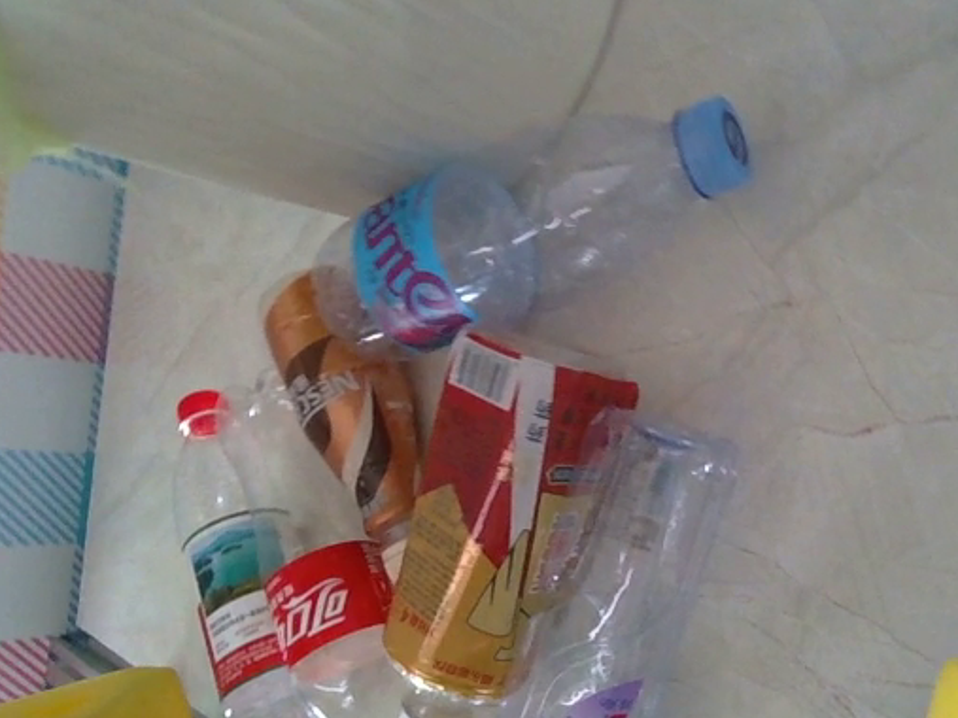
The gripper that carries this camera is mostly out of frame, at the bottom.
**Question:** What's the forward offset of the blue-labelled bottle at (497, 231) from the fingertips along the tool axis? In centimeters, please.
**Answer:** 22.1cm

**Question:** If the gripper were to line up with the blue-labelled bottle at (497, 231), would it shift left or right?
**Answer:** Left

